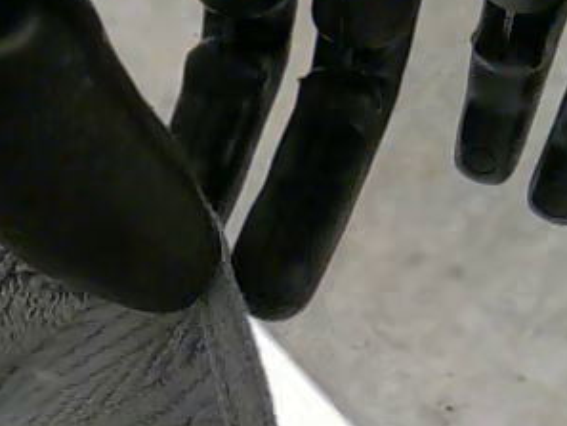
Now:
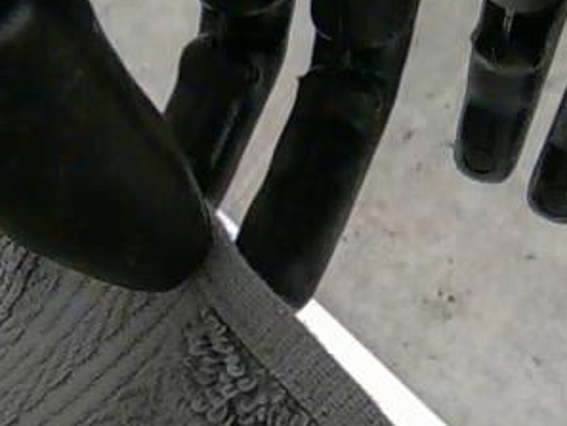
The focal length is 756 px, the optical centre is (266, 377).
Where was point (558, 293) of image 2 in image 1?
[545, 414]
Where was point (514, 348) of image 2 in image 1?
out of view
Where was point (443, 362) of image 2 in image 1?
out of view
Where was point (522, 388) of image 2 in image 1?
out of view
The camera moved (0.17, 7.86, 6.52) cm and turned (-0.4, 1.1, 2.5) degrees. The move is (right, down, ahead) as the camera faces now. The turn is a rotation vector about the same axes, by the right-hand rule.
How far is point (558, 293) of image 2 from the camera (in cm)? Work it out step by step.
Same point in image 1: (545, 414)
Lens distortion: small
Without the rotation = (545, 414) rotated by (0.4, -1.1, -2.5) degrees = (530, 397)
Disparity in y = 397 - 293 = 104 px
Pixels from centre = 397 - 377 = 20 px
Depth = (focal length × move down - pixels from centre × move ahead) / disparity = (756 × 7.86 - 20 × 6.52) / 104 = (5942.16 - 130.4) / 104 = 5811.76 / 104 = 55.9 cm
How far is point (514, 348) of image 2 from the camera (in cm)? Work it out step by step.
Same point in image 1: out of view, so can't triangulate
Estimated depth ≈ 57.6 cm
